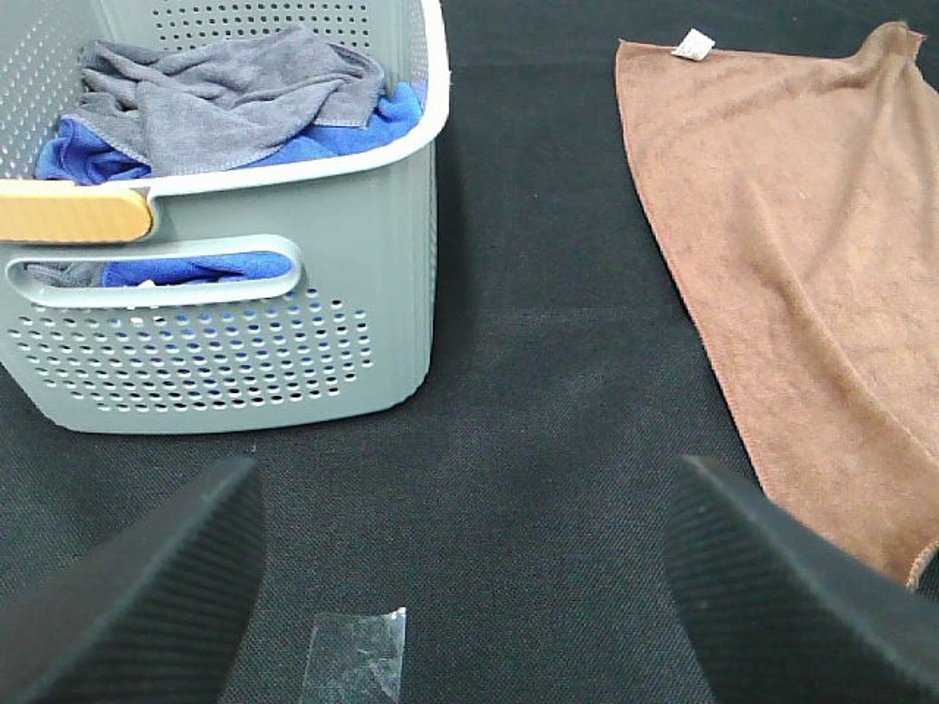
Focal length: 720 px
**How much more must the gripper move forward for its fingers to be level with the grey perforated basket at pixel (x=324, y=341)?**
Around 23.7 cm.

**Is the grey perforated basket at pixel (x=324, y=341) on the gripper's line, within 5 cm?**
No.

